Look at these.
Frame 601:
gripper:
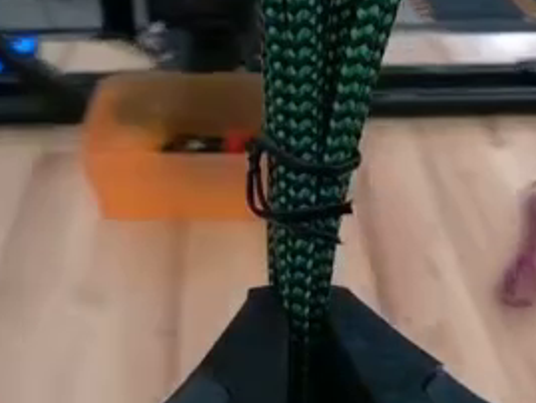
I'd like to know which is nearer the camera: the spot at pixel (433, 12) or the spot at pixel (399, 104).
the spot at pixel (399, 104)
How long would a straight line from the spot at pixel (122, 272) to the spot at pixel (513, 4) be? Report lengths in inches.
114.4 inches
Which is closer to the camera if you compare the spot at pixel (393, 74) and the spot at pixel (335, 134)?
the spot at pixel (335, 134)
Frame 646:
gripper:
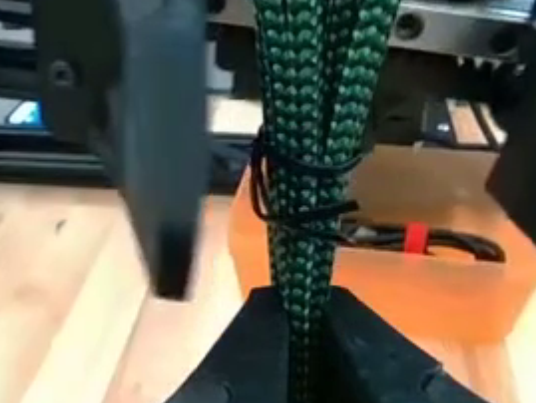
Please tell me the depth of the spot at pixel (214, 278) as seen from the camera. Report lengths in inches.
17.6 inches
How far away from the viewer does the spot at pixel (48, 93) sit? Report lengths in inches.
5.0 inches
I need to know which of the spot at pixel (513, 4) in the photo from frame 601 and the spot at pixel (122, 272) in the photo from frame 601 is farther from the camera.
the spot at pixel (513, 4) in the photo from frame 601
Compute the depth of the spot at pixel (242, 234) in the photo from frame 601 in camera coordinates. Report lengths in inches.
19.8 inches
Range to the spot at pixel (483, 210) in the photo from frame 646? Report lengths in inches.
18.5 inches
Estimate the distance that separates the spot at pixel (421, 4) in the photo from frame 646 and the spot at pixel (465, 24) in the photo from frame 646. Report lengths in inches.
0.4 inches
